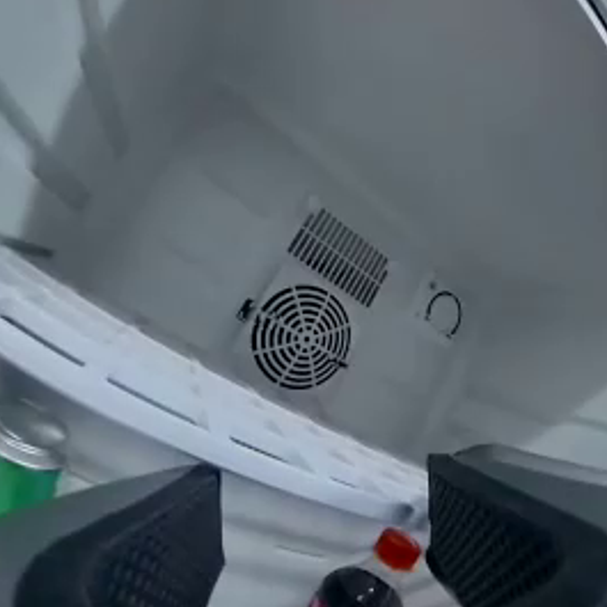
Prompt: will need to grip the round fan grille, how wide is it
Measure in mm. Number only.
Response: 79

